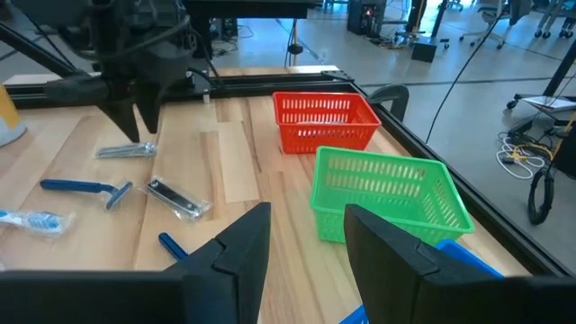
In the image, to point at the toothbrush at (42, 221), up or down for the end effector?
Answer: down
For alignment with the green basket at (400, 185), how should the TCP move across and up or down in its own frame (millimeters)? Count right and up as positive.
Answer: (134, -101)
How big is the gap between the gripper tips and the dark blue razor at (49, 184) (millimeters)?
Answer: 385
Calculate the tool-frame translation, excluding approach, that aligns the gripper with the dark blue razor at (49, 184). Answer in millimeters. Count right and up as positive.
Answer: (-300, -92)
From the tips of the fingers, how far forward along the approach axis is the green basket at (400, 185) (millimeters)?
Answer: 242
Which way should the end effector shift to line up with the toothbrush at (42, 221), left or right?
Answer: left
